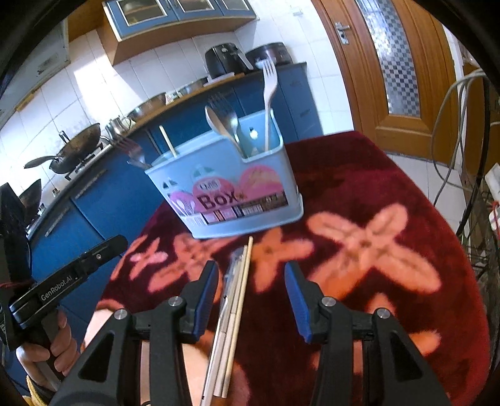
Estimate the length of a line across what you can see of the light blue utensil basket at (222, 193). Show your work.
Physical size: about 15.8 cm
Opposite edges: (206, 132), (240, 234)
Size in the image = sqrt((240 - 206)^2 + (234 - 132)^2) = 108 px
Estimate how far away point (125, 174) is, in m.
0.575
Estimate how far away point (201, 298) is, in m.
0.083
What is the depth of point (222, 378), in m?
0.125
